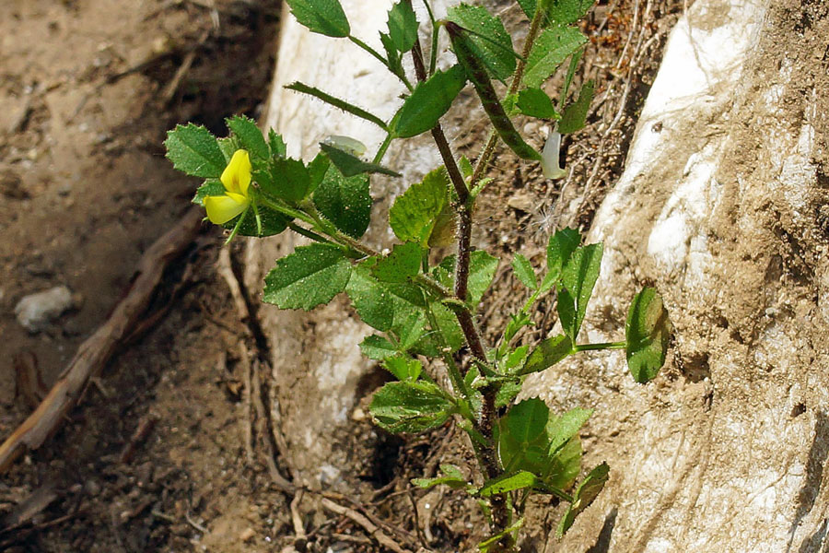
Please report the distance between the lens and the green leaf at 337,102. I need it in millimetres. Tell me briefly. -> Approximately 171 mm.
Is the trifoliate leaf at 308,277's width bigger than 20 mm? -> no
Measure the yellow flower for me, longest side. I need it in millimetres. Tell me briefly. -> Around 12 mm, longest side.
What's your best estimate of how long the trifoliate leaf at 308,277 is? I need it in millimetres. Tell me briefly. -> I'd put the trifoliate leaf at 308,277 at 15 mm.
